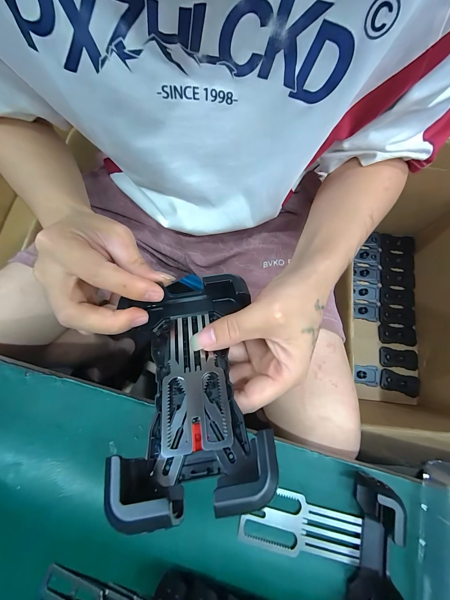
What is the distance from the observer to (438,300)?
0.739m

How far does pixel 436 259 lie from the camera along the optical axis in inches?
29.92

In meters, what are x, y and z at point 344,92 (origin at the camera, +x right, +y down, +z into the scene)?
(0.088, -0.152, 0.183)

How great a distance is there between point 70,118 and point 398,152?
335 mm

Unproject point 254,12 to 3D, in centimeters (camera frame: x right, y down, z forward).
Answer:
(2.0, -19.5, 17.0)

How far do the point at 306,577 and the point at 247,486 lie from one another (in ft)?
0.541

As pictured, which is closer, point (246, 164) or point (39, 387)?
point (39, 387)

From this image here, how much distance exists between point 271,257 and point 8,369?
1.044 ft

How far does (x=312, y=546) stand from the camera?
19.4 cm

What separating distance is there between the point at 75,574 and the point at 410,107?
18.13 inches

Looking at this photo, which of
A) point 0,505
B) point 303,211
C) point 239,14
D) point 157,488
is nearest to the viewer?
point 157,488

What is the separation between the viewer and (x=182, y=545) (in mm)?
196

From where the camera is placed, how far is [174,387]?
6.62 inches

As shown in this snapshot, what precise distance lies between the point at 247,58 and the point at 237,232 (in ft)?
0.727

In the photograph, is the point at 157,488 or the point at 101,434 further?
the point at 101,434

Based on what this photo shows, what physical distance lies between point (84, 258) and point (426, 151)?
1.052 ft

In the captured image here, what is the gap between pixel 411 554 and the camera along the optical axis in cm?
19.7

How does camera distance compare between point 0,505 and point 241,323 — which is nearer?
point 241,323

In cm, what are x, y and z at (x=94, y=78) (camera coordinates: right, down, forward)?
(-10.6, -18.0, 20.5)

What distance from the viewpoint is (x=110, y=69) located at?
204 millimetres

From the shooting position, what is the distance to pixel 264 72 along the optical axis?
20.1 centimetres

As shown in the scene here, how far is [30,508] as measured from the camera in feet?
0.656

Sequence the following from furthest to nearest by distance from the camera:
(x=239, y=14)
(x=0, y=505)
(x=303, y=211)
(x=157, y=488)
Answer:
(x=303, y=211) → (x=0, y=505) → (x=239, y=14) → (x=157, y=488)
